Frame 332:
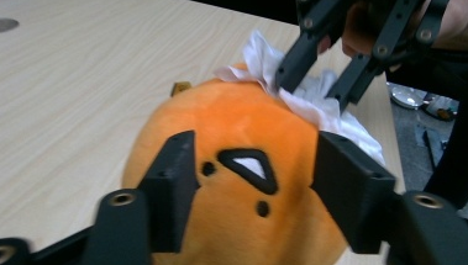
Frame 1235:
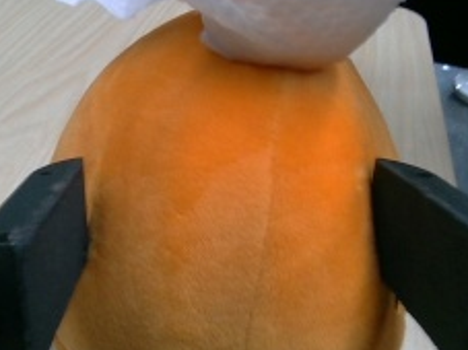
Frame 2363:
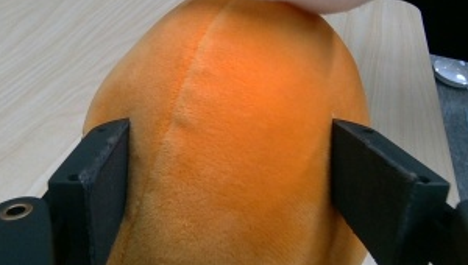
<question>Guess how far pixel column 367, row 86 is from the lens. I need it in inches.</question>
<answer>11.2</answer>
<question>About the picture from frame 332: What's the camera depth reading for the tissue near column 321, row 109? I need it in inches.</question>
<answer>5.5</answer>
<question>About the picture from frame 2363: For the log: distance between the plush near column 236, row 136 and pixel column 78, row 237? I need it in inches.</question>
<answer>1.6</answer>
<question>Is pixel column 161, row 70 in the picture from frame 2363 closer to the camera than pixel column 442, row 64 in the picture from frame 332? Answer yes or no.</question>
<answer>Yes</answer>
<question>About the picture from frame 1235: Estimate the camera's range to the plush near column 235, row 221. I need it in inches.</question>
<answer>3.2</answer>
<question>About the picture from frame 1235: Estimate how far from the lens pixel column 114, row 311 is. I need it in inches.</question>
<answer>3.2</answer>
